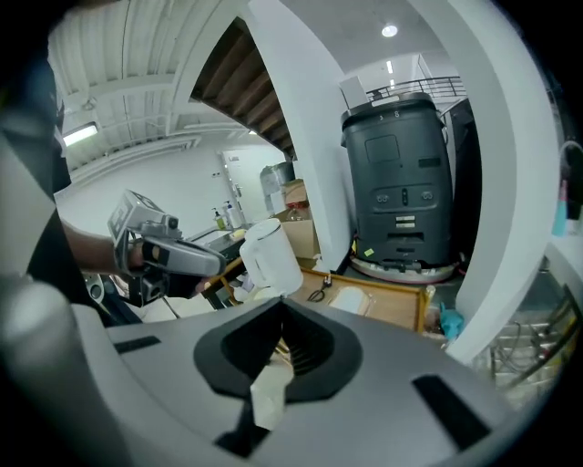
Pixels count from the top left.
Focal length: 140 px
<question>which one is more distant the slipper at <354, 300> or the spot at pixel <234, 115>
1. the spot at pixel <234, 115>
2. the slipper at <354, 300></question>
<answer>1. the spot at pixel <234, 115></answer>
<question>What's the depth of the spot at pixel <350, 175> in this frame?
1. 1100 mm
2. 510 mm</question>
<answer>1. 1100 mm</answer>
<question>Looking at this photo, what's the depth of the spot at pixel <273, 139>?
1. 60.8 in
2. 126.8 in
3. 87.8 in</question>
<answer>3. 87.8 in</answer>
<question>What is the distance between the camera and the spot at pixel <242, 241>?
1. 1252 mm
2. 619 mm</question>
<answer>2. 619 mm</answer>
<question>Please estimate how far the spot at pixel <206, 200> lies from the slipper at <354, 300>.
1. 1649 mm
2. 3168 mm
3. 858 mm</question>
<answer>2. 3168 mm</answer>
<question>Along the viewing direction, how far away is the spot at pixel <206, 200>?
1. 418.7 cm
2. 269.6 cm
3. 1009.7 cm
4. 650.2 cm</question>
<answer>2. 269.6 cm</answer>
